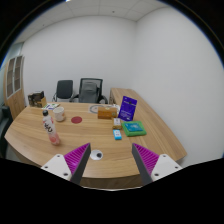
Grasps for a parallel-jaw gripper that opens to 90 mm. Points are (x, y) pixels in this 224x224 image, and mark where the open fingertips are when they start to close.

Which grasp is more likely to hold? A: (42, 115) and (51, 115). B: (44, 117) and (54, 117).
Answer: A

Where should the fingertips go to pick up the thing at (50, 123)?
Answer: [[40, 116], [52, 116]]

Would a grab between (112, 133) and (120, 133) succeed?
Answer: Yes

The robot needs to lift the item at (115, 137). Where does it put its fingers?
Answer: [[111, 132], [123, 138]]

